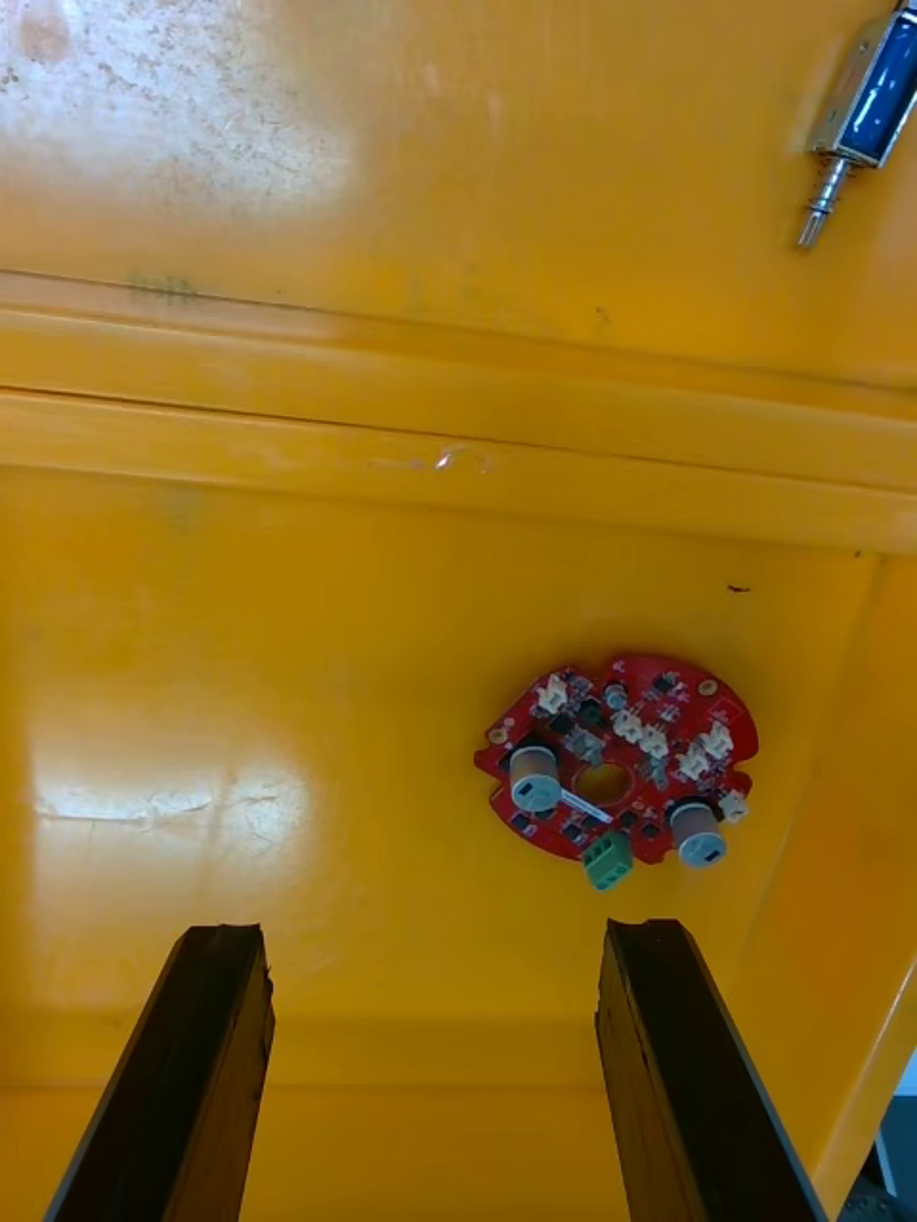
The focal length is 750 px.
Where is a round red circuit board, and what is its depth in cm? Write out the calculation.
Location: (667, 732)
Opposite edges: (480, 750), (734, 764)
Span in the image = sqrt((734 - 480)**2 + (764 - 750)**2) = 254 px
Real span ~ 8.6 cm
Distance from the camera = focal length * real span / span in the image = 750 * 8.6 / 254 = 25.4 cm
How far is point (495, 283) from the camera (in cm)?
20.5
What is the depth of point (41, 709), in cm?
24.2
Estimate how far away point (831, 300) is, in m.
0.213
